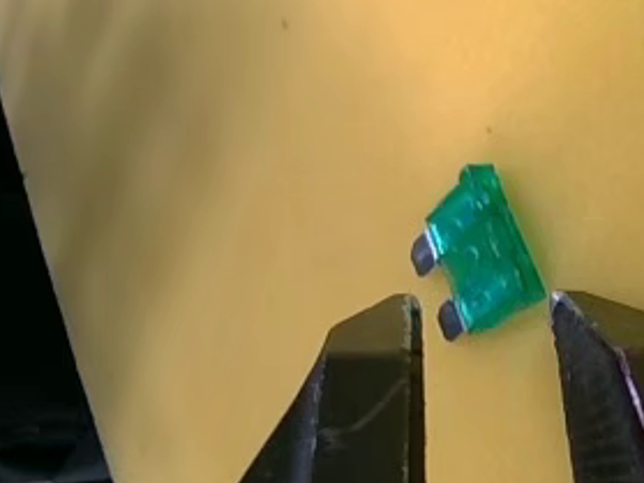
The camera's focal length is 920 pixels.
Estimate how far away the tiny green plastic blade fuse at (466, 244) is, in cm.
11.7
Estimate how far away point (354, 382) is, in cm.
7.6
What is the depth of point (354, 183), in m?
0.140
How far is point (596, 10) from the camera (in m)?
0.103
